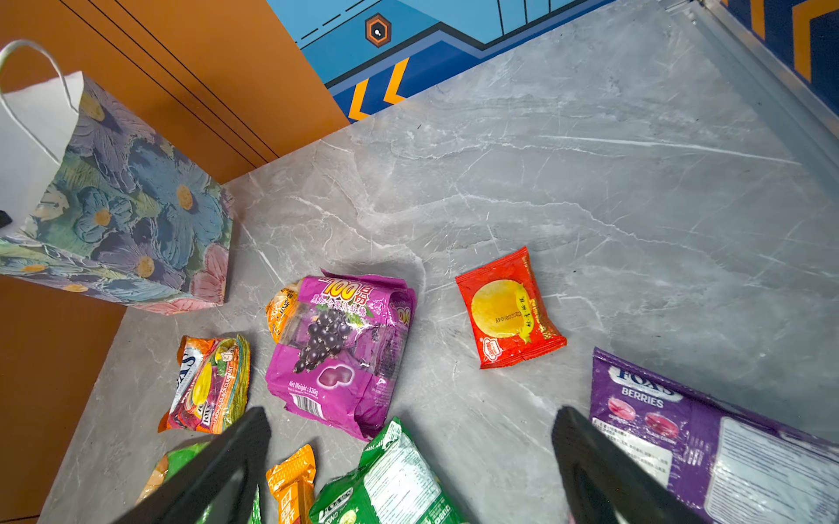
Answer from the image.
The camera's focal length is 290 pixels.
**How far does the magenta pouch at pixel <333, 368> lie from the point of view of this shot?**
about 31.1 centimetres

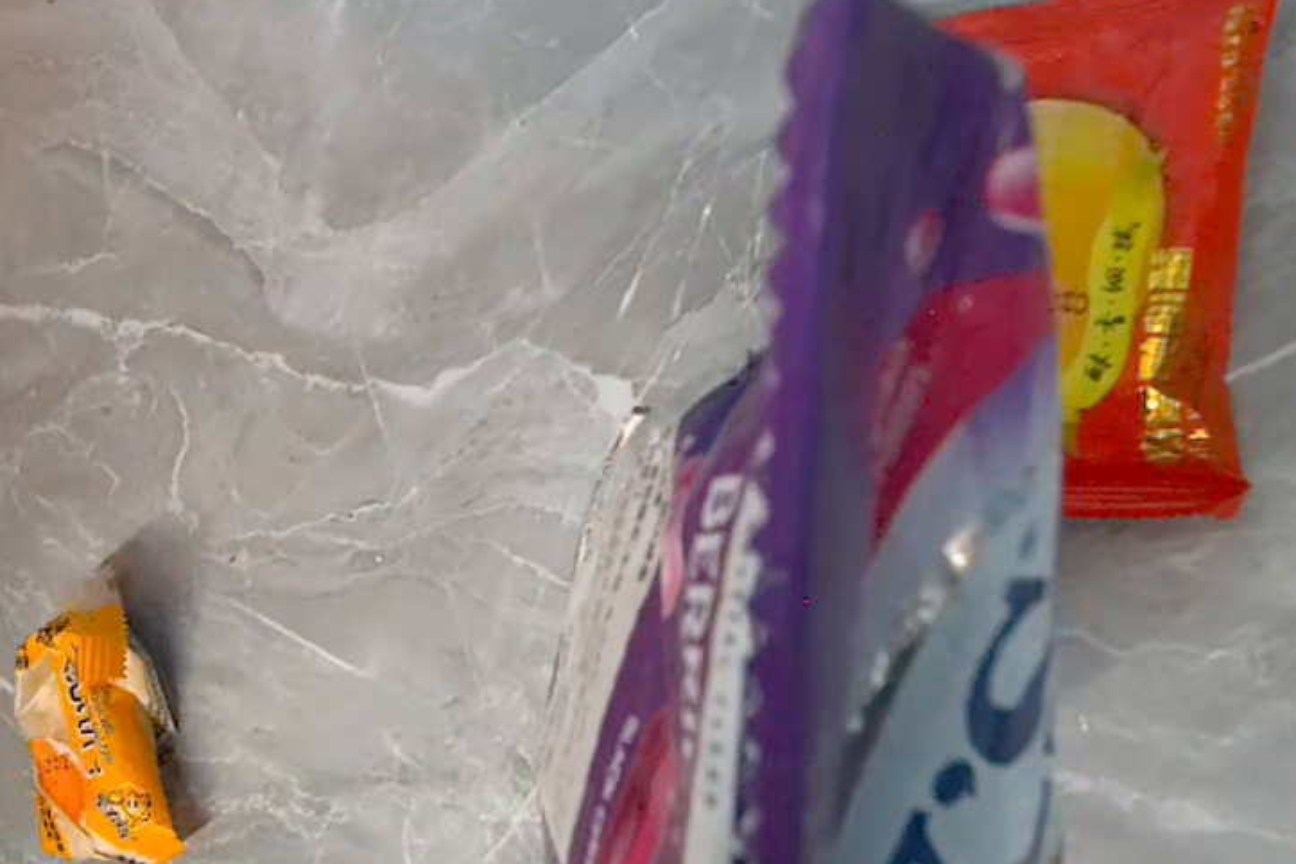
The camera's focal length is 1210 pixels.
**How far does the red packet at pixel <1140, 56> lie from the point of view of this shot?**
about 23.7 centimetres

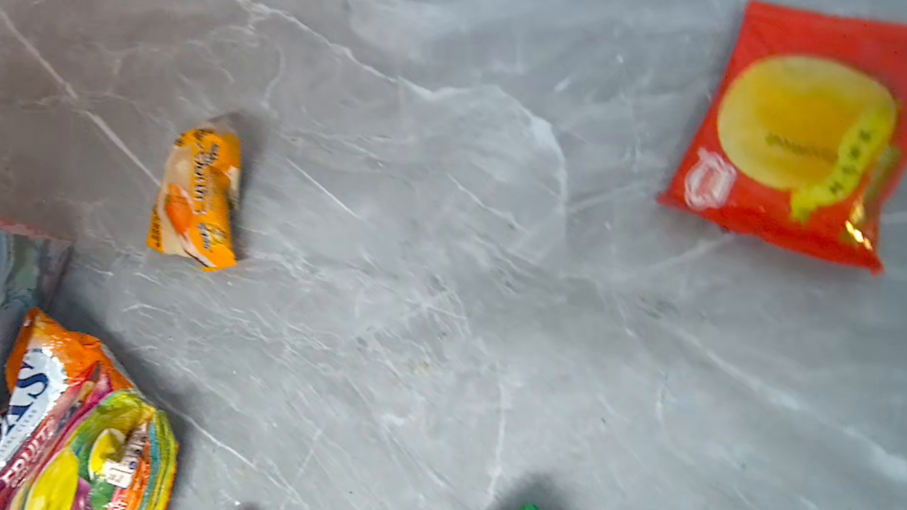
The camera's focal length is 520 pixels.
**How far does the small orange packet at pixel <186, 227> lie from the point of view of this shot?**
about 31.3 centimetres

